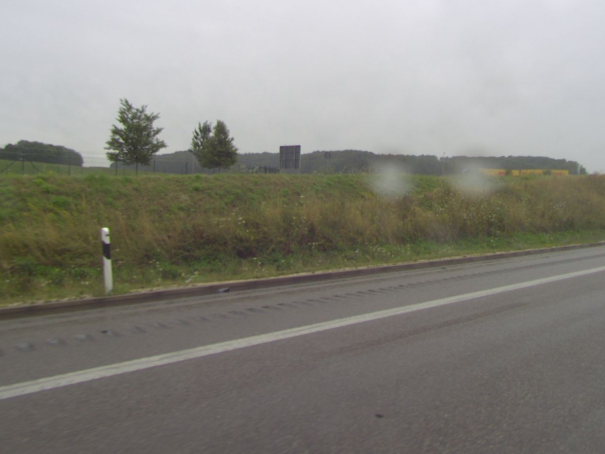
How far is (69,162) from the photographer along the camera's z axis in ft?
87.0

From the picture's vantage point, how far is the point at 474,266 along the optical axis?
504 inches

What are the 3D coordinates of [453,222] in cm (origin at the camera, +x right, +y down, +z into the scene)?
(589, -18, 1988)

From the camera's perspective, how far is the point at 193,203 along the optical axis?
46.8ft

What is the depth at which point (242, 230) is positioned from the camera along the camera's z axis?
13.5 meters

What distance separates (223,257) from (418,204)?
34.2ft

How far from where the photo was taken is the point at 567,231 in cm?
2675

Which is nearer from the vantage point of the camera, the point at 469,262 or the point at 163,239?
the point at 163,239

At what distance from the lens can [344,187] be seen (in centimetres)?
1981

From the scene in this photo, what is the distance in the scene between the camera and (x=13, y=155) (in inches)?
959

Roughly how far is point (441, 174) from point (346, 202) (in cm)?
1040

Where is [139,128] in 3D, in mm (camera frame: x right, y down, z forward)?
(-11110, -6494, 33813)

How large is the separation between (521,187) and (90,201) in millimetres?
24869

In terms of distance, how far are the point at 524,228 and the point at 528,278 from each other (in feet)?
47.3

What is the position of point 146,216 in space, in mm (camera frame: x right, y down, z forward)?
(-3967, -266, 12711)

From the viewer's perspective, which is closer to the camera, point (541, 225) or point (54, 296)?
point (54, 296)

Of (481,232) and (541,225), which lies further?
(541,225)

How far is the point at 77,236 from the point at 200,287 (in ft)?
11.6

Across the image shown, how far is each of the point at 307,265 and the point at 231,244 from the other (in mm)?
2121

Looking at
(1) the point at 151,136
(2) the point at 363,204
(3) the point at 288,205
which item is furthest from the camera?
(1) the point at 151,136

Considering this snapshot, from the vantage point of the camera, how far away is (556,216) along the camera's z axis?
27.0 metres

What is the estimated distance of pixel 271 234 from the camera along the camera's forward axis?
14.1m

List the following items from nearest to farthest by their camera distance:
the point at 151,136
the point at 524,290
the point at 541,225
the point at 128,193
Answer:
the point at 524,290
the point at 128,193
the point at 541,225
the point at 151,136
